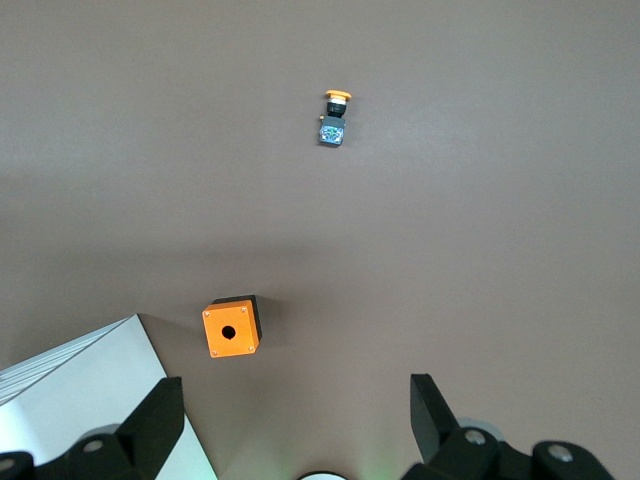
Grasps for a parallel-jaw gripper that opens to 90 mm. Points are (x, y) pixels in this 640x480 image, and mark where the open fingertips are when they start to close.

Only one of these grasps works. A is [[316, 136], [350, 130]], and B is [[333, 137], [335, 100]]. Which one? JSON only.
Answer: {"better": "A", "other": "too_narrow"}

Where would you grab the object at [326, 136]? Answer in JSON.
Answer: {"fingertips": [[317, 116], [352, 122]]}

